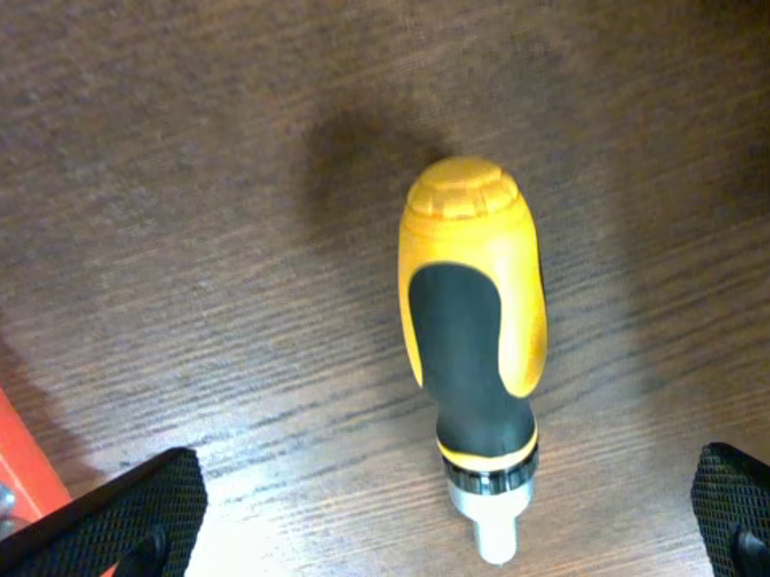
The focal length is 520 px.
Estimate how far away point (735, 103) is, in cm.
11.5
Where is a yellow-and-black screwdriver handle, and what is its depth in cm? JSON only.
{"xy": [470, 286], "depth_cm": 9.5}
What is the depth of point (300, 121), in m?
0.111
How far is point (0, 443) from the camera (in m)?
0.126
